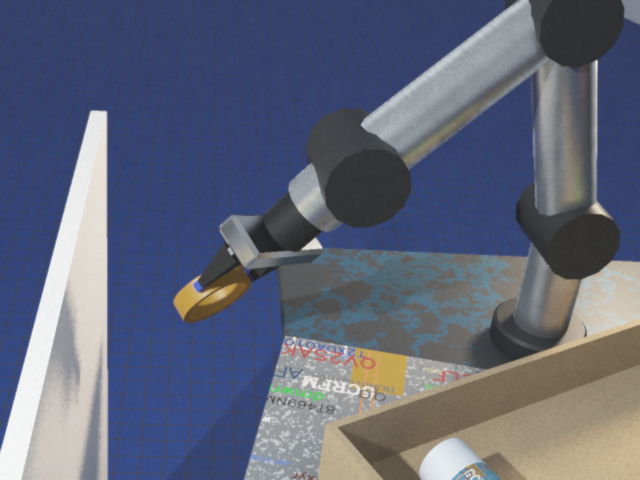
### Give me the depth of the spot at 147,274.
2.59 metres

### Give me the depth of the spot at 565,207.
1.18 metres

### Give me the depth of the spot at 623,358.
1.27 metres

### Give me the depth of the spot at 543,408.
1.20 metres

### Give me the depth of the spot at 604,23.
1.04 metres

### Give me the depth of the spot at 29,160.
3.06 metres

